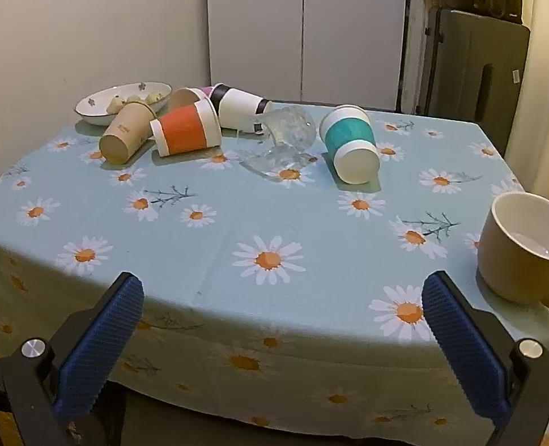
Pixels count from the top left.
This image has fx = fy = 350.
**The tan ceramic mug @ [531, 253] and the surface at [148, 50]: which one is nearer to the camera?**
the tan ceramic mug @ [531, 253]

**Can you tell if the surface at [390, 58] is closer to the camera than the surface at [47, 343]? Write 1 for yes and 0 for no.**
0

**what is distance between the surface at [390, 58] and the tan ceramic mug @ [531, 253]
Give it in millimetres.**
1592 millimeters

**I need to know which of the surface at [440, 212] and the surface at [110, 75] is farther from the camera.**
the surface at [110, 75]

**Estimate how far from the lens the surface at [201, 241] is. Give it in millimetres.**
337 millimeters

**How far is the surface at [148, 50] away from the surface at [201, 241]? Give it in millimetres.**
1191 millimeters

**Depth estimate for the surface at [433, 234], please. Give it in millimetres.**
336 millimeters

